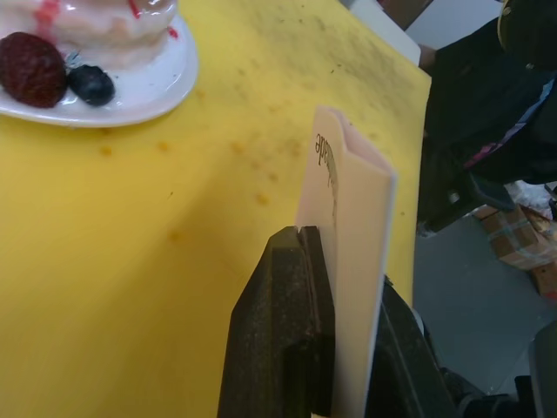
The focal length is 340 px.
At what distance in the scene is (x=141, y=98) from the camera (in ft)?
0.43

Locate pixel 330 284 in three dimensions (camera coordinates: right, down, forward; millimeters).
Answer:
(10, 14, 65)

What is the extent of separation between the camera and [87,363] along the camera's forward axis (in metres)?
0.09

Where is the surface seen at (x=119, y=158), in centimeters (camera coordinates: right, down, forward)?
(-5.8, -1.9, 12.7)

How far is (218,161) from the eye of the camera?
15.4 cm

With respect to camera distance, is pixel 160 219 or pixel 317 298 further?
pixel 160 219

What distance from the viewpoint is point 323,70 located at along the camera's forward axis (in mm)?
272

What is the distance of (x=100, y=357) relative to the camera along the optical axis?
92 millimetres

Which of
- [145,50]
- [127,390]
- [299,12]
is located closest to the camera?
[127,390]

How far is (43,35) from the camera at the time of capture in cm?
10.4

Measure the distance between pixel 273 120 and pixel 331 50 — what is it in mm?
147

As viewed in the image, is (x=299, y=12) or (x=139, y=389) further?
(x=299, y=12)

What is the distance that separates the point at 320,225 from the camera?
0.261 ft

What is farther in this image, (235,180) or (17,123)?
(235,180)

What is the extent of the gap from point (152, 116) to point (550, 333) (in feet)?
0.87

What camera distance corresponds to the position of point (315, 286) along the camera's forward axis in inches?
2.56

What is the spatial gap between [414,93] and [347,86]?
131 millimetres

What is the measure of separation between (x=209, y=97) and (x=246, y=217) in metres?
0.07

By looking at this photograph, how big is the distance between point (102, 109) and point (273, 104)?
0.11 meters

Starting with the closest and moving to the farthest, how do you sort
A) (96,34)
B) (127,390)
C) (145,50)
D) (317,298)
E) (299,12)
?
(317,298), (127,390), (96,34), (145,50), (299,12)

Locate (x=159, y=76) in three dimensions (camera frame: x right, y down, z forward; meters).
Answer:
(-0.049, -0.056, 0.143)

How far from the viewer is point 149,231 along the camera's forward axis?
0.386ft

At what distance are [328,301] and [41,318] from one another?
7.7cm
